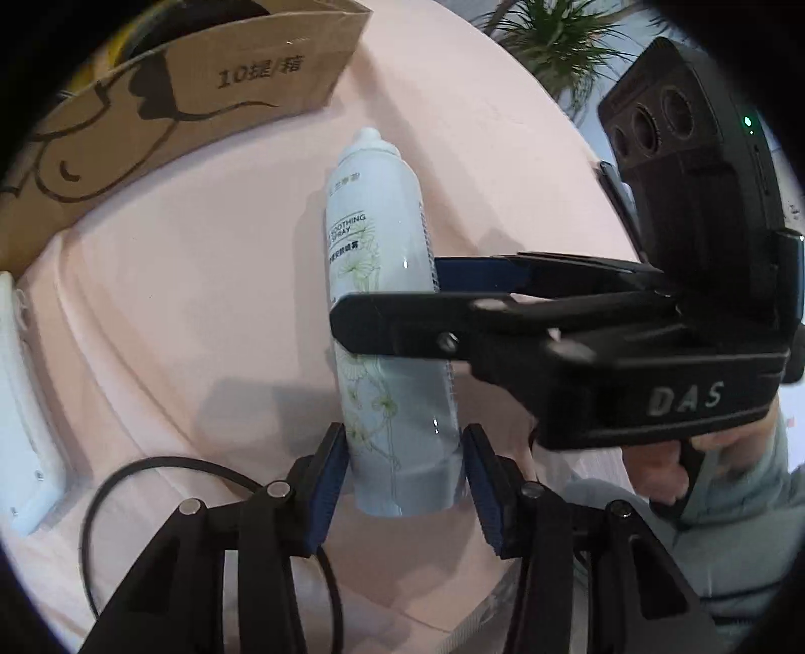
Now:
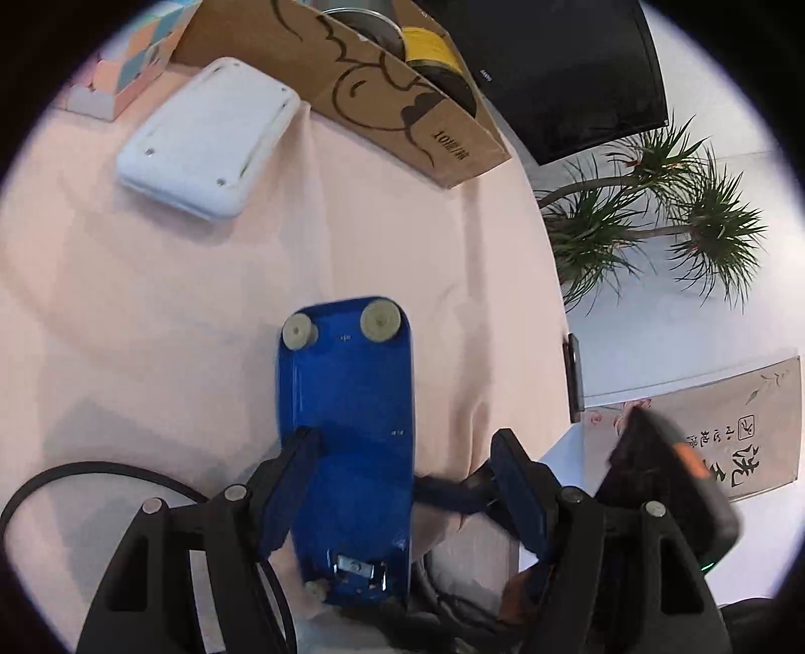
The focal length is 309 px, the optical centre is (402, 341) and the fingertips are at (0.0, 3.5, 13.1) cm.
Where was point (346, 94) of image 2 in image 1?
[69, 185]
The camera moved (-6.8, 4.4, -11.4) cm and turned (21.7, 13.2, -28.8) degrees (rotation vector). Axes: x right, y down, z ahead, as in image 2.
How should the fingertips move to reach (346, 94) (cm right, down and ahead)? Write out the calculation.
Match in image 1: (69, 185)
Lens distortion: too large to triangulate
Depth ≈ 14.8 cm
Right of the camera ≈ -3.6 cm
Down from the camera ≈ -15.8 cm
Offset = (right, down, depth) - fingertips = (-3.6, -15.8, 14.8) - (0.0, 3.5, 13.1) = (-3.6, -19.3, 1.7) cm
Would the fingertips close on that exact spot? no
